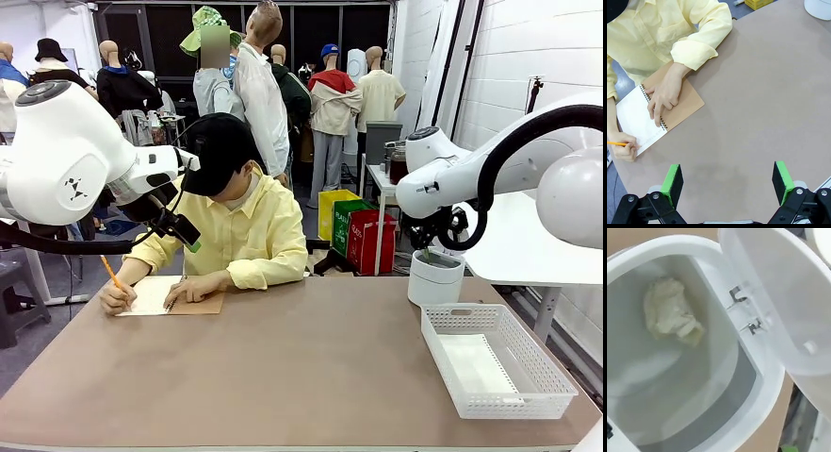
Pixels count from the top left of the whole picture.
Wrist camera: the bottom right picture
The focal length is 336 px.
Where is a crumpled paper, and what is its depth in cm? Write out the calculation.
Position in the image: (673, 311)
Edges: (653, 282), (682, 343)
Span in pixels = sqrt((682 - 653)^2 + (343 - 282)^2) = 68 px
Actual span ≈ 5.8 cm
Distance = focal length * actual span / span in pixels = 336 * 5.8 / 68 = 28.7 cm
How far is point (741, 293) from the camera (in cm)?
17.8
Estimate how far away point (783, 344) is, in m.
0.170
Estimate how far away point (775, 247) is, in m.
0.098
